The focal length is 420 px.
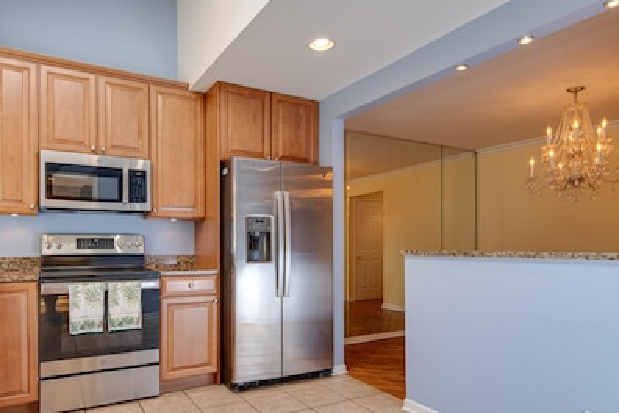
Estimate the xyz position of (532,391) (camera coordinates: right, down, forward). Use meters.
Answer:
(1.12, 0.95, 2.17)

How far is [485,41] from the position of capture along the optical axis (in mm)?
2478

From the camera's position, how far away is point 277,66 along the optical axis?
3.05 metres

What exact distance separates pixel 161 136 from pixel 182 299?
129 cm

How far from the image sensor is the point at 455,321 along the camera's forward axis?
102 inches

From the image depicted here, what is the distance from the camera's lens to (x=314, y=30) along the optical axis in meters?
2.55

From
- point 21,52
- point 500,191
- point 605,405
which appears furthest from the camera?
point 500,191

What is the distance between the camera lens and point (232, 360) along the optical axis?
3098 millimetres

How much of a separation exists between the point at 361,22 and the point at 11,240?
284cm

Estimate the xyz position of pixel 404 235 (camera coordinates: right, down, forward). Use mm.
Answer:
(1483, 498, 6938)

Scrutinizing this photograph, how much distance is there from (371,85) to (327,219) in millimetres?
1088

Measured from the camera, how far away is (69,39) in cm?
337

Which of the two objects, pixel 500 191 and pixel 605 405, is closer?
pixel 605 405

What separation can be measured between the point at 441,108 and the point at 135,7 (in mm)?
2957

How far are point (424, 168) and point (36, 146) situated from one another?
529cm

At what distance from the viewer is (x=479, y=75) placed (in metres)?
3.57

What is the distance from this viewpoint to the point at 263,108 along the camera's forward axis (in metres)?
3.51

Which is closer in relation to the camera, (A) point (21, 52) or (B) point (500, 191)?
(A) point (21, 52)

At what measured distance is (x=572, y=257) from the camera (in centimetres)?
210

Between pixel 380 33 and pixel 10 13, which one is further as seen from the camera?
pixel 10 13

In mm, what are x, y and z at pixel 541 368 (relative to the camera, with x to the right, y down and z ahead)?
(1149, 819, 2156)

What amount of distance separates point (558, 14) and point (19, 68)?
319 cm

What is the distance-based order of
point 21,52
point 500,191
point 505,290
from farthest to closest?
point 500,191 → point 21,52 → point 505,290
